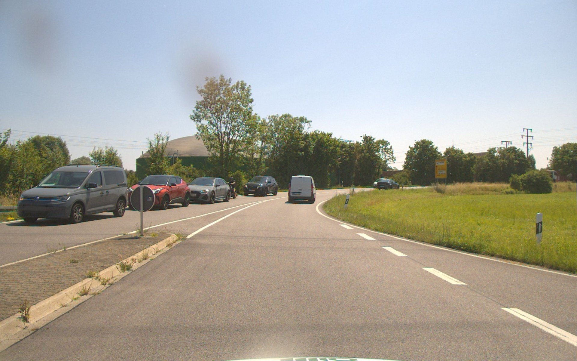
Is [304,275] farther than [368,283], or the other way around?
[304,275]

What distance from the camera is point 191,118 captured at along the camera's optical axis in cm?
4367

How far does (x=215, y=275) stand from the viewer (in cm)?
783

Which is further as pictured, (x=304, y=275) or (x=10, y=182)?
(x=10, y=182)

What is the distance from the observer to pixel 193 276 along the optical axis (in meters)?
7.65

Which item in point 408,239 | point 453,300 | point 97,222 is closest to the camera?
point 453,300

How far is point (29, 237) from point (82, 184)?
4159 millimetres

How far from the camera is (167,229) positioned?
553 inches

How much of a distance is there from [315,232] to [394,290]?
7780 millimetres

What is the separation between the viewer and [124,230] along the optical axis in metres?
13.9

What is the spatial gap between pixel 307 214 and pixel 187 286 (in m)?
15.7

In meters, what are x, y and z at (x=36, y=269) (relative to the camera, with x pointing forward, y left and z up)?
(7.45, 3.94, -1.35)

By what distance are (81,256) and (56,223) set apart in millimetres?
7757

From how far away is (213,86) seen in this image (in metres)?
44.7

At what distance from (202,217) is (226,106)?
26345 mm

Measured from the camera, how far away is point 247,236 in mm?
13152

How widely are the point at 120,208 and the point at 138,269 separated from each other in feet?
35.2

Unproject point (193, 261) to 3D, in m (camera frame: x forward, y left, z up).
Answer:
(9.01, 1.84, -1.48)

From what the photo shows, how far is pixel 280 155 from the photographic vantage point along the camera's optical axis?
57960mm

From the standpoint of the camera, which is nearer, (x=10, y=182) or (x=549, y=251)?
(x=549, y=251)

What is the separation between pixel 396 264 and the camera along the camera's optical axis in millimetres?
9383

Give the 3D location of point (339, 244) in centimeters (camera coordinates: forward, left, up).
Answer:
(1219, -116, -161)

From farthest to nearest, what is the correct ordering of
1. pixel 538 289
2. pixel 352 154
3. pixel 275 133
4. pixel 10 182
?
pixel 352 154 > pixel 275 133 > pixel 10 182 > pixel 538 289
